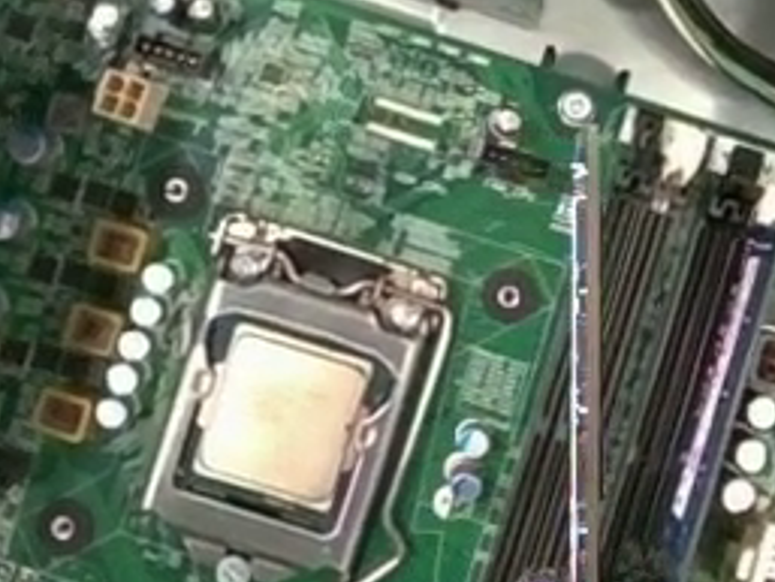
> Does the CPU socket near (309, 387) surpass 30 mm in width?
Yes.
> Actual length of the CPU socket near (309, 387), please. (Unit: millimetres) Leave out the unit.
71
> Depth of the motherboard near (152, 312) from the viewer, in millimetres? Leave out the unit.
248
